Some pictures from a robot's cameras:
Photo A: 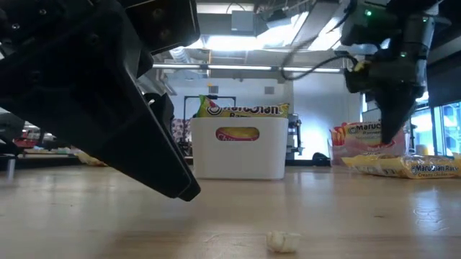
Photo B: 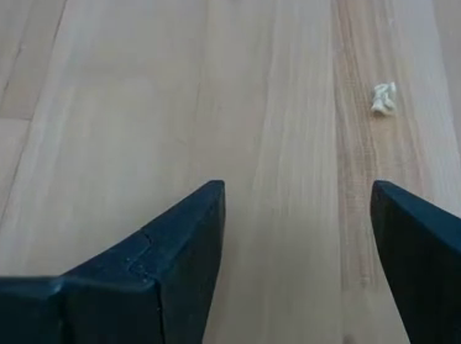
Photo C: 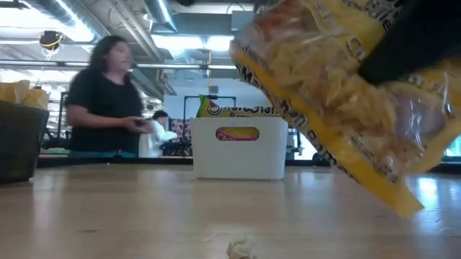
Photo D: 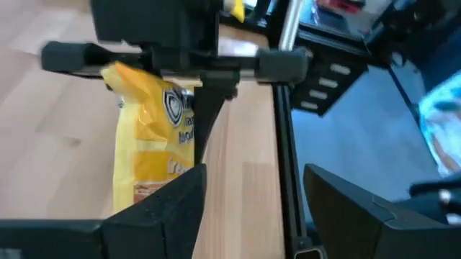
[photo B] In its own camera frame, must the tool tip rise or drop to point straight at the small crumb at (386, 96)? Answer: up
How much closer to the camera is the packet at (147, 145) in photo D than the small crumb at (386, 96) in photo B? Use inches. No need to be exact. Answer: 1 inch
